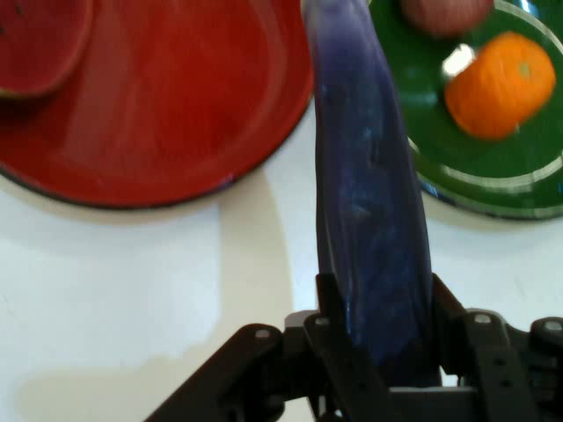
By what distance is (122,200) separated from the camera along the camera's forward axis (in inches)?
12.71

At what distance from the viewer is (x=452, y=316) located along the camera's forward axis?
0.141 m

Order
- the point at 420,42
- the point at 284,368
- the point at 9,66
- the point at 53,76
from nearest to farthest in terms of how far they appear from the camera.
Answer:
the point at 284,368, the point at 9,66, the point at 53,76, the point at 420,42

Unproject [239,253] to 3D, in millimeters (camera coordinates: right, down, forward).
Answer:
(-27, 28, 343)

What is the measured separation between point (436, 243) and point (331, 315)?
241 mm

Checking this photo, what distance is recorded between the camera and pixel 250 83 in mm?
369

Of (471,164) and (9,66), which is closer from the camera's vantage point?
(9,66)

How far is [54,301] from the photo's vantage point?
0.325 meters

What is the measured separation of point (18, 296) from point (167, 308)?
8.8 centimetres

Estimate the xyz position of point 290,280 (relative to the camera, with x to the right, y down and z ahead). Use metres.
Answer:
(0.006, 0.045, 0.341)

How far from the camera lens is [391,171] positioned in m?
0.156

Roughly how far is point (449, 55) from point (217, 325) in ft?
0.817

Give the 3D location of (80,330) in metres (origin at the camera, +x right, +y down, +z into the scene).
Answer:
(-0.121, 0.072, 0.322)

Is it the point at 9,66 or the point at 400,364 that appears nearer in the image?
the point at 400,364

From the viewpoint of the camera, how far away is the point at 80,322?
323 millimetres

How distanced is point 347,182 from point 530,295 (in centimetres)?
25.4

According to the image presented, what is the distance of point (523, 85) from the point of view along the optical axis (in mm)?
326

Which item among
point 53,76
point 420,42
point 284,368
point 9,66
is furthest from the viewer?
point 420,42

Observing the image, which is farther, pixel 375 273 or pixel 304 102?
pixel 304 102

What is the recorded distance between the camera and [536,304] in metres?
0.354

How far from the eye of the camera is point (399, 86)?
37.4cm

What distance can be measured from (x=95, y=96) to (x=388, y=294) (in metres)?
0.279

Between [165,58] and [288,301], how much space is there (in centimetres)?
18.8
